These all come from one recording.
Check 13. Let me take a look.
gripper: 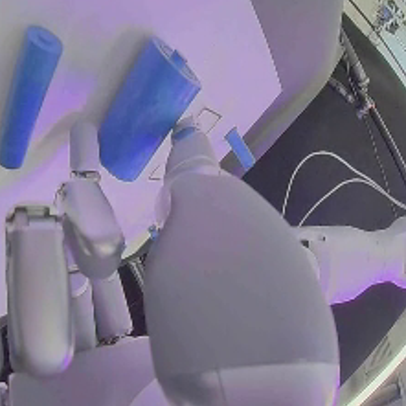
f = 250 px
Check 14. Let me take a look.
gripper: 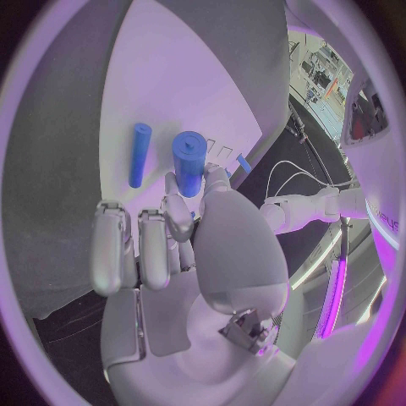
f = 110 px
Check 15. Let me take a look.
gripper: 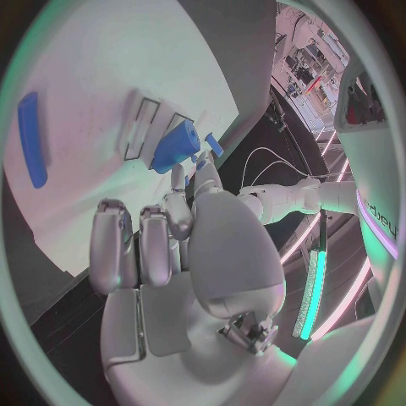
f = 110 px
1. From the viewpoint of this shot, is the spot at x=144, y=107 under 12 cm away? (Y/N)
Y
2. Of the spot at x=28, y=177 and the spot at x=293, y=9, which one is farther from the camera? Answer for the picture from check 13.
That would be the spot at x=293, y=9.
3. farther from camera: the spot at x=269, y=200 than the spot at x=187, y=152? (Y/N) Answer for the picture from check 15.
Y
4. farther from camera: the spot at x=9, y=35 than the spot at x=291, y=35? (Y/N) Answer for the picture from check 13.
N
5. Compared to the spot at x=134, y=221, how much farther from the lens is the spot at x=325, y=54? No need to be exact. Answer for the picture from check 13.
Estimated 11 cm.
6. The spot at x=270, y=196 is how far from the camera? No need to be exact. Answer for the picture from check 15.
Somewhere near 33 cm.
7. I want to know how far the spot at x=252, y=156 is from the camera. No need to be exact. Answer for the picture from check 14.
42 cm from the camera.
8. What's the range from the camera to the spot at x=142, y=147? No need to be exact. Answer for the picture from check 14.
The spot at x=142, y=147 sits about 8 cm away.
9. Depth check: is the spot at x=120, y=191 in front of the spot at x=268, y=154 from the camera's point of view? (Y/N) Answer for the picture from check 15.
Y
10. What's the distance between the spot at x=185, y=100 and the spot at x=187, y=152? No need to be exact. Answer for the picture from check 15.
Around 6 cm, point to point.
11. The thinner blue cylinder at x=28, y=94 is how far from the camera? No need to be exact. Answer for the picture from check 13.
I'd estimate 7 cm.
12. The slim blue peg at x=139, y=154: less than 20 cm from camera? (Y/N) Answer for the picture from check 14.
Y
